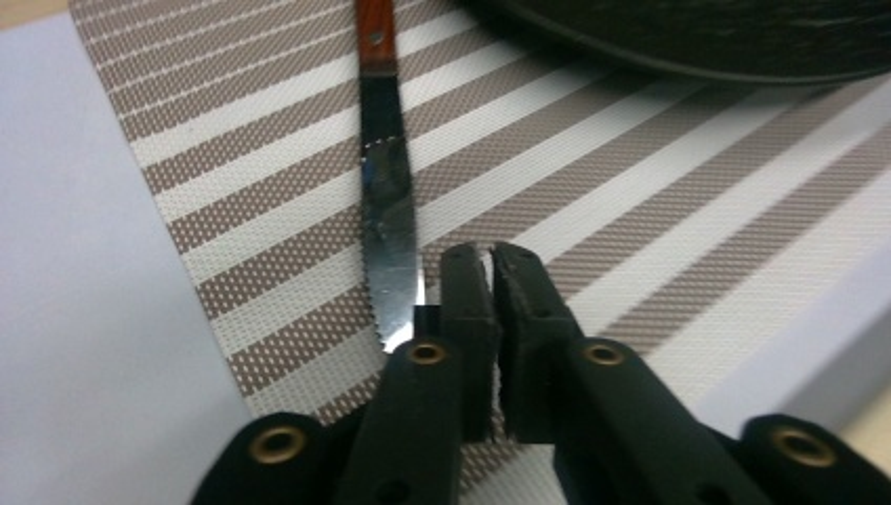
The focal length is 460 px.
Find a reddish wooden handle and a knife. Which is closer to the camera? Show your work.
Reddish wooden handle: at (375, 22), depth ≈ 16.0 cm
Knife: at (394, 276), depth ≈ 11.9 cm
Comparison: 11.9 < 16.0
Closer: knife
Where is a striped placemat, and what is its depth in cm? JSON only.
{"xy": [692, 194], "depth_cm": 13.8}
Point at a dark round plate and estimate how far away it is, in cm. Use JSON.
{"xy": [738, 41], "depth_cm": 14.9}
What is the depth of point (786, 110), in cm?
15.5
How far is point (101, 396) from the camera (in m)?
0.106
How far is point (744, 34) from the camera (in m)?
0.152
